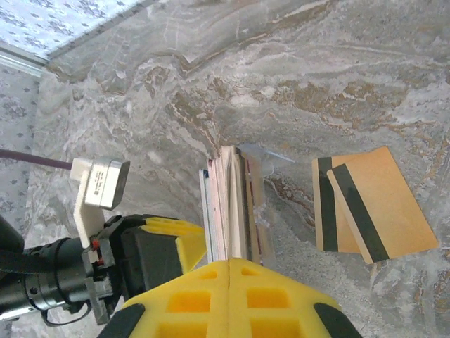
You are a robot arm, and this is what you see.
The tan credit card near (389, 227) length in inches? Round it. 3
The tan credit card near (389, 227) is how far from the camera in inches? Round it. 9
